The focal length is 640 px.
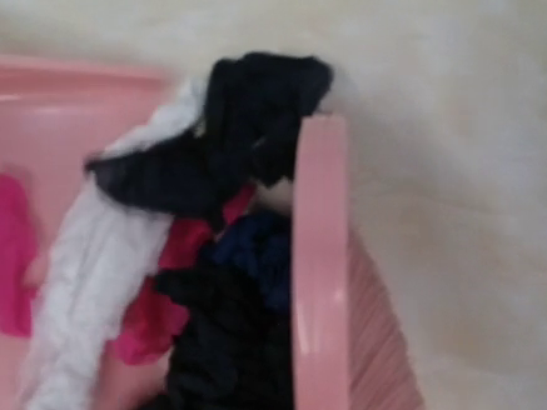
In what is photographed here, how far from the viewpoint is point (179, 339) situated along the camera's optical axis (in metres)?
0.20

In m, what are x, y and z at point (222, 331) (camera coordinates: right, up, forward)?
(-0.016, -0.038, 0.190)

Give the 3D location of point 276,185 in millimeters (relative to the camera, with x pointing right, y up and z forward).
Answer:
(1, 6, 202)

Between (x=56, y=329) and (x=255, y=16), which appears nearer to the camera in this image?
(x=56, y=329)

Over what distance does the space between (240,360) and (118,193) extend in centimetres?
6.2

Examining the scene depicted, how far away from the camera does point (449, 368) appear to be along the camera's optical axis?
22.3 centimetres

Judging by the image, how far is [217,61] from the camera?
0.678 feet

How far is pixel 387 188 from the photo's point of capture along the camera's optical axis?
8.63 inches

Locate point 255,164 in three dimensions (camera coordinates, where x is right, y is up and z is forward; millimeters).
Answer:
(-5, 13, 199)

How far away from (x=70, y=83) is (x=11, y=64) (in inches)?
0.77

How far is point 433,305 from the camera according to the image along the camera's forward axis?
222 mm

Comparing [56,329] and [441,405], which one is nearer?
[56,329]

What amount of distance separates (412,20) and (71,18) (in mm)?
117

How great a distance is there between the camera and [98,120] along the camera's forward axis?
0.670ft

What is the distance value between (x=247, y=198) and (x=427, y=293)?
7.3 centimetres

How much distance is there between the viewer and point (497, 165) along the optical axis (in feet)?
0.74

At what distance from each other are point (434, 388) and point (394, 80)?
11.2cm

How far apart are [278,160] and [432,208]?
0.06m

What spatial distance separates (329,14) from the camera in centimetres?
21.7

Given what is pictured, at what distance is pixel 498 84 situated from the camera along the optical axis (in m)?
0.23

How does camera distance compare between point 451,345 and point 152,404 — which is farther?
point 451,345
